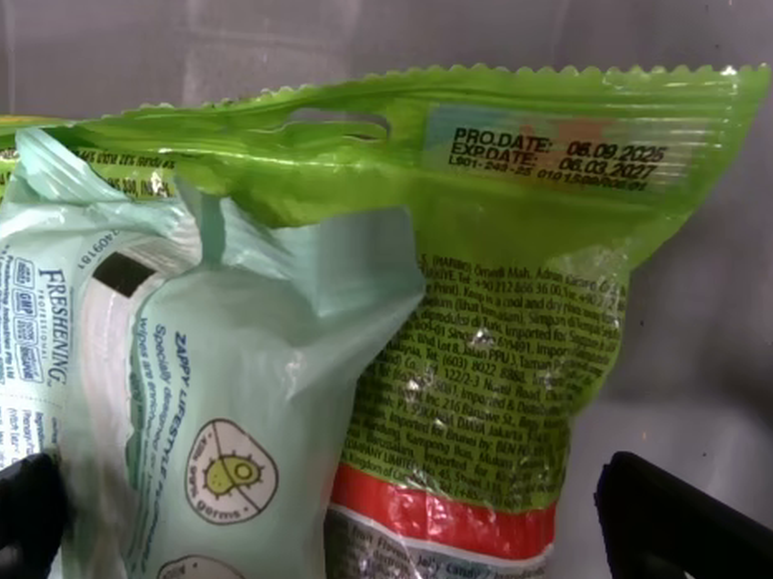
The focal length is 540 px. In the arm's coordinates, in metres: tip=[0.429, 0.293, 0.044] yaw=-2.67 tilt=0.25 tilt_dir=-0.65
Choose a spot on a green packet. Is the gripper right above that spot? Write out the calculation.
Green packet: pixel (549, 166)
Where the gripper would land: (329, 482)
Gap right in the image ~ 0.034 m
Gap up in the image ~ 0.055 m
Image right, in the arm's axes = (cos(yaw), sin(yaw)) = (cos(-2.67), sin(-2.67)) = (-0.891, -0.454)
Image up, in the arm's axes = (-sin(yaw), cos(yaw)) = (0.454, -0.891)
Move = gap right * image right + gap up * image up = 0.034 * (-0.891, -0.454) + 0.055 * (0.454, -0.891) = (-0.005, -0.064) m
Goal = tip + move = (0.429, 0.293) + (-0.005, -0.064) = (0.424, 0.229) m
Distance to move = sqrt((-0.005)**2 + (-0.064)**2) = 0.064 m
Lined up (within 0.02 m)? 0.064 >= 0.02, so no
